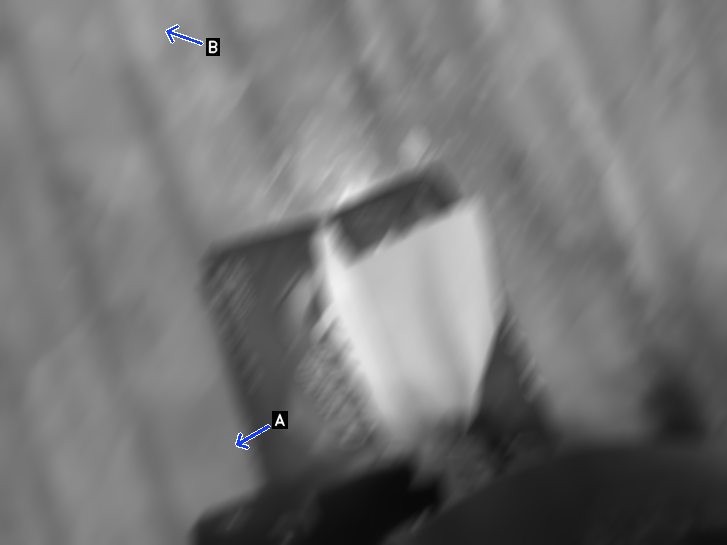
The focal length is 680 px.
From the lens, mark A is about 28 cm away.
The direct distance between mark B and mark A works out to 18 cm.
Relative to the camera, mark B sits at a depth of 29 cm.
